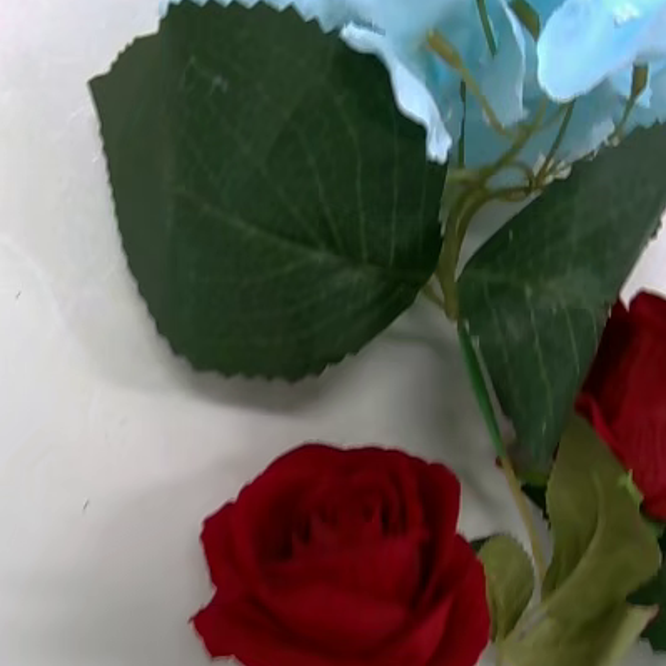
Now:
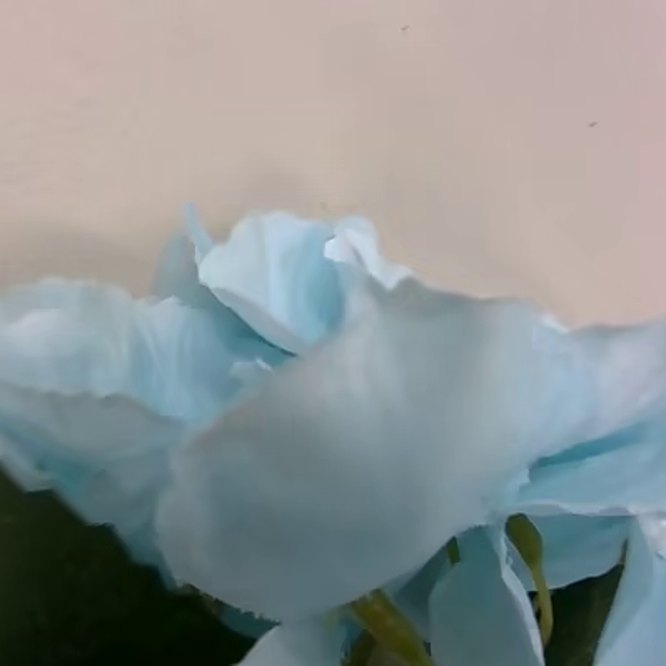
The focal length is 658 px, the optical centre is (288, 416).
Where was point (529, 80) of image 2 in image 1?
out of view
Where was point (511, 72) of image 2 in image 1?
out of view
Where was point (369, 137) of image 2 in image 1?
out of view
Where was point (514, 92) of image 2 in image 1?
out of view
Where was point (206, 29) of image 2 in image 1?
out of view
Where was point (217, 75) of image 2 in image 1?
out of view
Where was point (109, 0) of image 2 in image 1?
out of view
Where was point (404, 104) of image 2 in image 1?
out of view
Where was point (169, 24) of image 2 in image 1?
out of view
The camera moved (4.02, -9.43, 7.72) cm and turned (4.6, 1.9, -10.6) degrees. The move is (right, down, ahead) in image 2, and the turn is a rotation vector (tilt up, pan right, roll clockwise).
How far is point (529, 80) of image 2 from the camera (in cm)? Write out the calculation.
Match in image 1: out of view, so can't triangulate
Depth by eye ~ 14.4 cm
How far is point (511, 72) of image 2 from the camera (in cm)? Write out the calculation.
Match in image 1: out of view, so can't triangulate
Depth by eye ~ 14.2 cm
